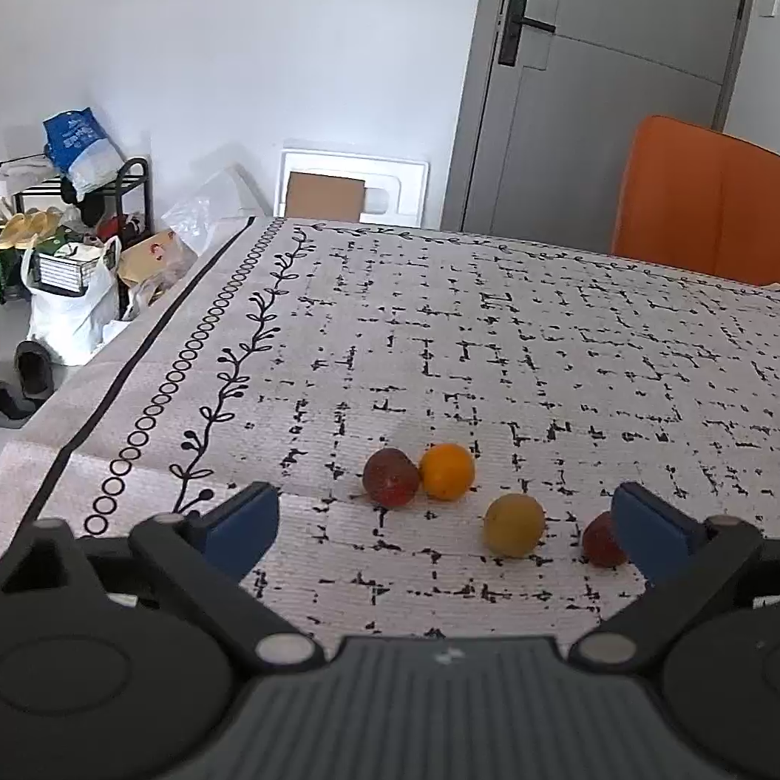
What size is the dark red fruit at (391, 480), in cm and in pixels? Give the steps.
True size ~ 2.5 cm
Endpoints: (370, 458), (411, 500)
Size in pixels = sqrt((411 - 370)**2 + (500 - 458)**2) = 59 px
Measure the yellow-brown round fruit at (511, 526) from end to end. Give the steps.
True size ~ 2.5 cm
Endpoints: (483, 526), (545, 526)
Size in pixels = 545 - 483 = 62 px
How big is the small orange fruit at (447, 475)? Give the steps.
True size ~ 2.5 cm
Endpoints: (447, 443), (447, 500)
Size in pixels = 500 - 443 = 57 px
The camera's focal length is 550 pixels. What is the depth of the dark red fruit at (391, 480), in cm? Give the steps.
Distance = focal length * true size / size in pixels = 550 * 2.5 / 59 = 23.3 cm
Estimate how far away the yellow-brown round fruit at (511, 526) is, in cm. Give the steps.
Distance = focal length * true size / size in pixels = 550 * 2.5 / 62 = 22.2 cm
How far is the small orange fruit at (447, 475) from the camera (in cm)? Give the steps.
Distance = focal length * true size / size in pixels = 550 * 2.5 / 57 = 24.1 cm
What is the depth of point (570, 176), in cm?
170.5
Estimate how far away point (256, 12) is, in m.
1.36
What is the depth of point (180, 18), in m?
1.33
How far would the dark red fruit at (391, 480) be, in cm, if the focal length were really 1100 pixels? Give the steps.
Distance = focal length * true size / size in pixels = 1100 * 2.5 / 59 = 46.6 cm
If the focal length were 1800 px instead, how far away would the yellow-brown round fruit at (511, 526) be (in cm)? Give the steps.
Distance = focal length * true size / size in pixels = 1800 * 2.5 / 62 = 72.6 cm
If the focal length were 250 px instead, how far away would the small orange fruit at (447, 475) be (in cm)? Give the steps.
Distance = focal length * true size / size in pixels = 250 * 2.5 / 57 = 11.0 cm
